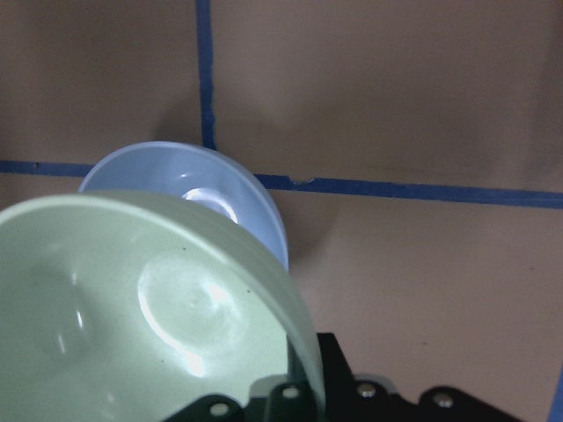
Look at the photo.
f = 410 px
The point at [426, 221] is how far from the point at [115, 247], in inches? approximately 7.2 in
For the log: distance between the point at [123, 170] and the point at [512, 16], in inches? approximately 9.1 in
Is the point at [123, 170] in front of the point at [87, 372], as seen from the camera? no
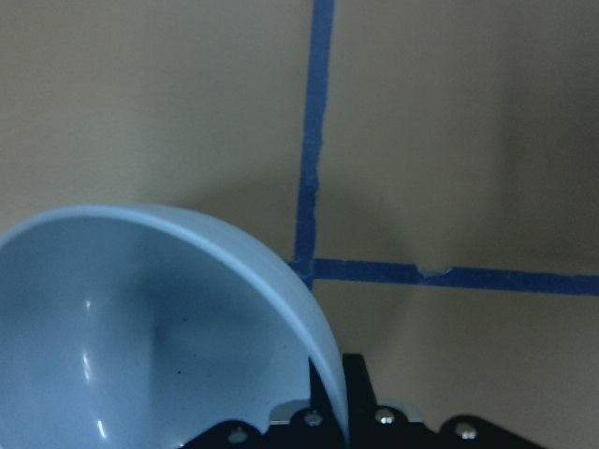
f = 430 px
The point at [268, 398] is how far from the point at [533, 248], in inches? approximately 5.6 in
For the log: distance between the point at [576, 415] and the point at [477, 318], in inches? approximately 2.7 in
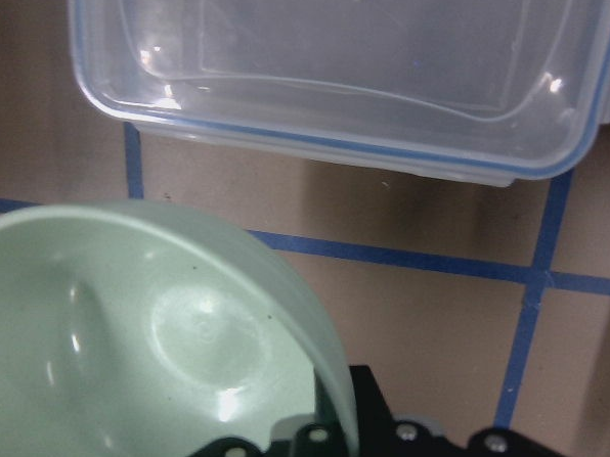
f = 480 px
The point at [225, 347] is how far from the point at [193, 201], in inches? approximately 4.7 in
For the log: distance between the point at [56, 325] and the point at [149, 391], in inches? approximately 1.8 in
